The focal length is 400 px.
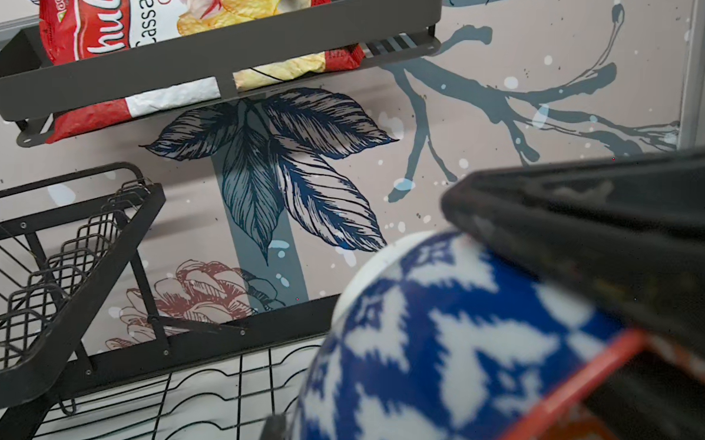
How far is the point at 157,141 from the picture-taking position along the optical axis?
48.4cm

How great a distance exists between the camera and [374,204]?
0.576 metres

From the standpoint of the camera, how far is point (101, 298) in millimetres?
223

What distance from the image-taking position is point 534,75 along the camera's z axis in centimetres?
55.4

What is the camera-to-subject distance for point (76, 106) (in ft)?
1.007

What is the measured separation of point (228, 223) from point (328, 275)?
165 mm

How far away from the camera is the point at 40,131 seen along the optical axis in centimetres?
33.1

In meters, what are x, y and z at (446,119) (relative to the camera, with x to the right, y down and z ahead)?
(0.124, -0.128, 0.554)

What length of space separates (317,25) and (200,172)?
27.1cm

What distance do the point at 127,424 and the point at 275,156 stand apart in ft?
1.124

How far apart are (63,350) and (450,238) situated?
19.7 centimetres

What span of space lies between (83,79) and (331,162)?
0.313 m

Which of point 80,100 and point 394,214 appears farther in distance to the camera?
point 394,214

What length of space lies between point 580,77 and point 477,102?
138mm

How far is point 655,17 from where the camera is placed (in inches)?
21.73

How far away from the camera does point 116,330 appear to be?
0.552m

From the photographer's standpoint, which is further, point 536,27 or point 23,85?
point 536,27

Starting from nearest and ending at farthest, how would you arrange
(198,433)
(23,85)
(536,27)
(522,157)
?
(23,85) → (198,433) → (536,27) → (522,157)

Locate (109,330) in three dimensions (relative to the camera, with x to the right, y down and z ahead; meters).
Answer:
(-0.359, 0.153, 0.550)

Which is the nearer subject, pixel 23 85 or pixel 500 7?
pixel 23 85

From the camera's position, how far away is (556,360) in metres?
0.053

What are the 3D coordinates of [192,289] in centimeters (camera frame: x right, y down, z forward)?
(-23.6, 9.4, 55.9)

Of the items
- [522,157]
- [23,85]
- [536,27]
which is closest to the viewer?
[23,85]
